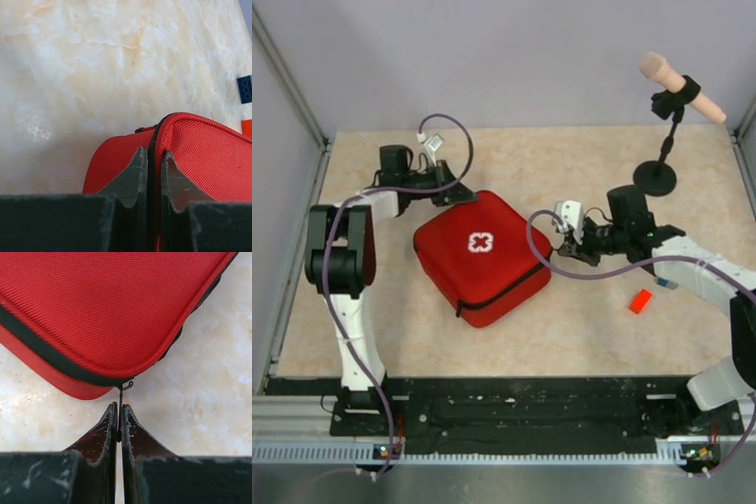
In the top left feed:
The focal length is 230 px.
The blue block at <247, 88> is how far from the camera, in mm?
The estimated depth of the blue block at <247, 88> from the camera is 503 millimetres.
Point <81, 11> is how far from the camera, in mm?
The estimated depth of point <81, 11> from the camera is 225 millimetres.
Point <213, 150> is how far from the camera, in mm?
The estimated depth of point <213, 150> from the camera is 174 millimetres.
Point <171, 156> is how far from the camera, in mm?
The estimated depth of point <171, 156> from the camera is 126 millimetres.
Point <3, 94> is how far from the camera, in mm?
The estimated depth of point <3, 94> from the camera is 169 millimetres.
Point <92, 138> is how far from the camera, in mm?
The estimated depth of point <92, 138> from the camera is 215 millimetres.
